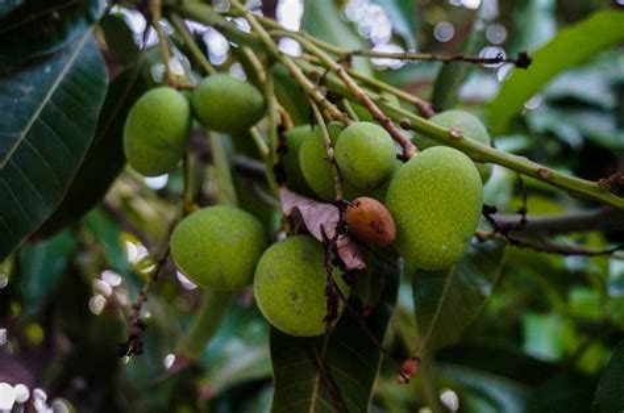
Prompt: Quick check: the unripe mango fruit at (435, 207) wider than 80 mm? (Y/N)
Response: N

Prompt: Length of the brown branch at (446, 57)? [mm] Number only.
Response: 103

Prompt: I'd like to know the distance between the unripe mango fruit at (435, 207) and the thin twig at (356, 92). [mm] Number only.
Response: 86

Prompt: Planning a pinch grasp on the thin twig at (356, 92): how wide is it? [mm] Number only.
Response: 5

Prompt: I'd like the distance from the camera to the brown branch at (446, 57). [mm] Number only.
Response: 697

